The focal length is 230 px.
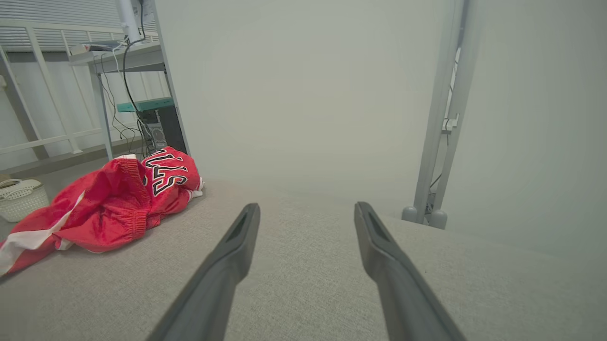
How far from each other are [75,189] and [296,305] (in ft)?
1.426

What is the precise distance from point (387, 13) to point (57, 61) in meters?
2.431

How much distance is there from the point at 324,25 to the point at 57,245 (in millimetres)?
704

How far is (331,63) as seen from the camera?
0.624 m

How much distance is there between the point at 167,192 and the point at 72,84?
91.24 inches

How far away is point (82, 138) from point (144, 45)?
5.220ft

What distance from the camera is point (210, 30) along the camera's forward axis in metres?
0.765

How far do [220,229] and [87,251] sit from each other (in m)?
0.195

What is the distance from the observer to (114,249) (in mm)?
335

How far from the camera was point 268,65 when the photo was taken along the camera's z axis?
71.6 centimetres

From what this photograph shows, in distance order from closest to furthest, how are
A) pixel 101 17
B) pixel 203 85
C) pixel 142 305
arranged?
1. pixel 142 305
2. pixel 203 85
3. pixel 101 17

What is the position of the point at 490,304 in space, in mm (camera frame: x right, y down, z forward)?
(188, 115, 229)

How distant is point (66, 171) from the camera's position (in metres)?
1.759

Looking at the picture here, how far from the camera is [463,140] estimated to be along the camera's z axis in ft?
1.826

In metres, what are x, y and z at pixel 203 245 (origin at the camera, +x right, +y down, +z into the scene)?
(-0.141, 0.077, 0.329)

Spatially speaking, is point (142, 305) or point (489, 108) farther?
point (489, 108)

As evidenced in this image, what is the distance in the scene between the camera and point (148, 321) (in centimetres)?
22.8

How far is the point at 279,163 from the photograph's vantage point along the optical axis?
85.2 cm

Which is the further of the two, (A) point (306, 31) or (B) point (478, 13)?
(A) point (306, 31)

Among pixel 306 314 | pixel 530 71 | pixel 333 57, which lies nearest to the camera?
pixel 306 314

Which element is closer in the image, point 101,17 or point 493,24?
point 493,24

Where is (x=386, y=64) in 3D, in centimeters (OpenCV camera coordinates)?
(20.0, -30.6, 56.5)

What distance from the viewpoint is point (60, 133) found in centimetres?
179.7
